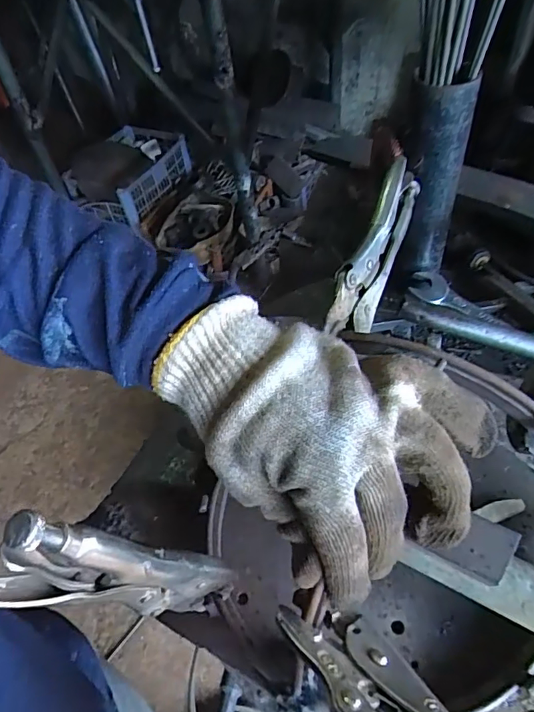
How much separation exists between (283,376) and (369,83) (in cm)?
221.4

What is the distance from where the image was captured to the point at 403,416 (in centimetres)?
23.6

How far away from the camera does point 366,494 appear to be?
222 mm

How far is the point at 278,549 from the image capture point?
367mm

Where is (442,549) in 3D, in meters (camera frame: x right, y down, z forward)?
(0.086, 0.094, 0.247)

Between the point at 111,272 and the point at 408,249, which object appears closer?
the point at 111,272

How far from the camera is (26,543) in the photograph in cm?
17.0

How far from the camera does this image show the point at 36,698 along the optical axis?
0.731 ft

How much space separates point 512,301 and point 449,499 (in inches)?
11.94

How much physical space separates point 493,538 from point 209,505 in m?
0.187

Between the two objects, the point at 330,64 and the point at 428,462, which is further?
the point at 330,64

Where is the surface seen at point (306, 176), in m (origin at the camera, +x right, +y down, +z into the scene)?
(0.161, -0.741, 1.966)

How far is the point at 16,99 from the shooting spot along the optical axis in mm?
1525

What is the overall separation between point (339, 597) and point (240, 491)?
0.069 m

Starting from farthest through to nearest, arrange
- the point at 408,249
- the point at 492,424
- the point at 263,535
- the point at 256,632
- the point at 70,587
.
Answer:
the point at 408,249, the point at 263,535, the point at 256,632, the point at 492,424, the point at 70,587

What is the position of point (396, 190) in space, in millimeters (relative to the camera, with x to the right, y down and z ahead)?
(97, -125, 361)

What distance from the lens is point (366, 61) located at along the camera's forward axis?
2.000 metres

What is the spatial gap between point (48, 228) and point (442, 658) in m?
0.327

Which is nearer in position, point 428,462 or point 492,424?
point 428,462

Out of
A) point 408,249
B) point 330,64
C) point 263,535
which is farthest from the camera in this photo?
point 330,64

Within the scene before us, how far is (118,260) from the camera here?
24.4 cm

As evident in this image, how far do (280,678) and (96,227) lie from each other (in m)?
0.269

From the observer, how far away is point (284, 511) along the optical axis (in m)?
0.244
